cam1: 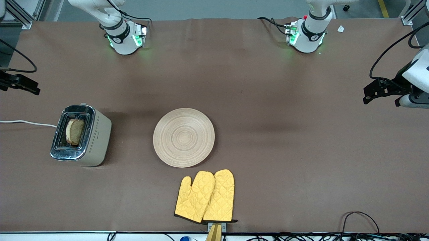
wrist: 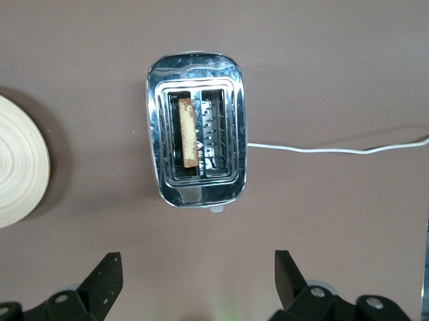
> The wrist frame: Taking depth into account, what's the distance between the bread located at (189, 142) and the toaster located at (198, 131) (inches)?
roughly 0.9 in
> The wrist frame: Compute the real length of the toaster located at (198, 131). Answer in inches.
Best guess, 9.6 in.
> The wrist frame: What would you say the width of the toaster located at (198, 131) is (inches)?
The toaster located at (198, 131): about 6.0 in.
